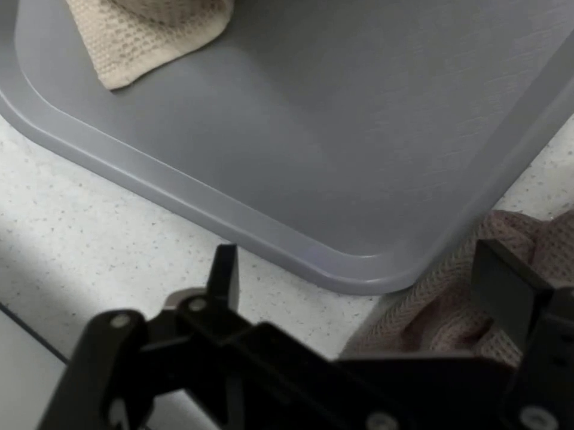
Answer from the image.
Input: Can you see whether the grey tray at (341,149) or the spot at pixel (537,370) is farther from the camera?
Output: grey tray at (341,149)
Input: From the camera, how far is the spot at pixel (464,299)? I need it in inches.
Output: 9.7
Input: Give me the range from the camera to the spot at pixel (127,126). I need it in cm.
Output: 26.6
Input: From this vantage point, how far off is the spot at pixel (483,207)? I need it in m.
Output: 0.242
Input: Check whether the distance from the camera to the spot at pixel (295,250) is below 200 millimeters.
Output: nope
